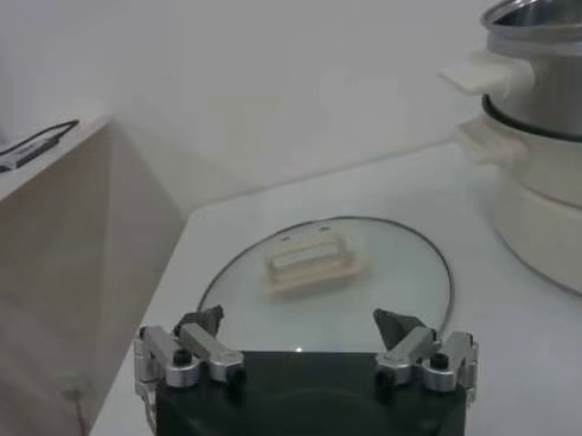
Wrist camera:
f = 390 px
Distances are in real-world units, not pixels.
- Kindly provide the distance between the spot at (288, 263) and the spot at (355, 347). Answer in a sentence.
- Taking depth into account, the spot at (288, 263) and the spot at (355, 347) are 0.106m apart.
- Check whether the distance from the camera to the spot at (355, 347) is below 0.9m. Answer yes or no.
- yes
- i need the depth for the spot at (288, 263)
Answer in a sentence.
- The z-distance from the camera to the spot at (288, 263) is 0.406m.
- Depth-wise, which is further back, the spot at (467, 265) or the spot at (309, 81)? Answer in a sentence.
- Of the spot at (467, 265) and the spot at (309, 81), the camera is farther from the spot at (309, 81).
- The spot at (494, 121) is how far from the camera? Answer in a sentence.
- The distance between the camera and the spot at (494, 121) comes out to 0.330m.
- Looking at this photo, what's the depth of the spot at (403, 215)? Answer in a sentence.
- The photo places the spot at (403, 215) at a depth of 0.509m.
